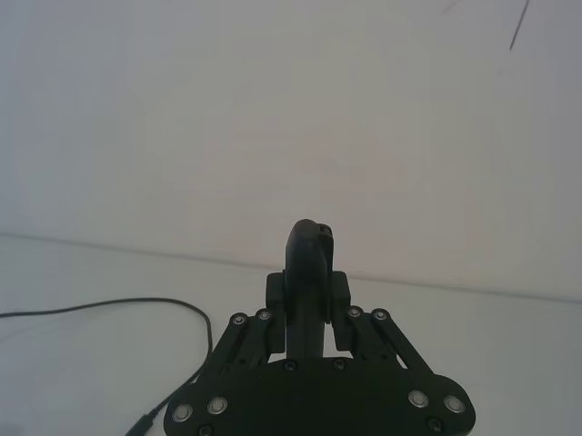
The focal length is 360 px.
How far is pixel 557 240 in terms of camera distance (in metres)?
0.458

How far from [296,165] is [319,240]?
0.354 meters

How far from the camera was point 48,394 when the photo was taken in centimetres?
32.4

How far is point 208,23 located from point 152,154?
0.689ft

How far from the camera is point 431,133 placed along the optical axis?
17.52 inches

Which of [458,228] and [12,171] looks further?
[12,171]

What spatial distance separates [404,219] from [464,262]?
105mm

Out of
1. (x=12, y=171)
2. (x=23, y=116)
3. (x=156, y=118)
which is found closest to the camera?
(x=156, y=118)

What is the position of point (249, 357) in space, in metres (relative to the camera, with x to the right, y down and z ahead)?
(-0.016, 0.051, 0.131)

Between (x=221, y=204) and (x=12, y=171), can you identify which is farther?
(x=12, y=171)

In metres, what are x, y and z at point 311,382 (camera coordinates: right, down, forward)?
(0.006, 0.050, 0.108)

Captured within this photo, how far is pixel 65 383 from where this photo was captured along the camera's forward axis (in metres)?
0.336

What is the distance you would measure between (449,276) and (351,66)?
318 millimetres

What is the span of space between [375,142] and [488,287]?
0.263 meters

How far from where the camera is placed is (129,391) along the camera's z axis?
0.326 meters

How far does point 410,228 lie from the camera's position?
497 mm

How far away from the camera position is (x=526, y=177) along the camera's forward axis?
0.440 m

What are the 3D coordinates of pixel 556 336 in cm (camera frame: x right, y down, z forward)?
(29.6, 13.3, 39.7)

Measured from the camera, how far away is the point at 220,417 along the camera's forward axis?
0.097 m

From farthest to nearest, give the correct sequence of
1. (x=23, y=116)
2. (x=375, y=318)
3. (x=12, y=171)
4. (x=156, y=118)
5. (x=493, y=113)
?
(x=12, y=171)
(x=23, y=116)
(x=156, y=118)
(x=493, y=113)
(x=375, y=318)

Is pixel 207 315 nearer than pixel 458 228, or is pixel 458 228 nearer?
pixel 207 315

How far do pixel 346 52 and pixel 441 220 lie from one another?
25.2cm

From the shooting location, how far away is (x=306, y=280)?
156 millimetres
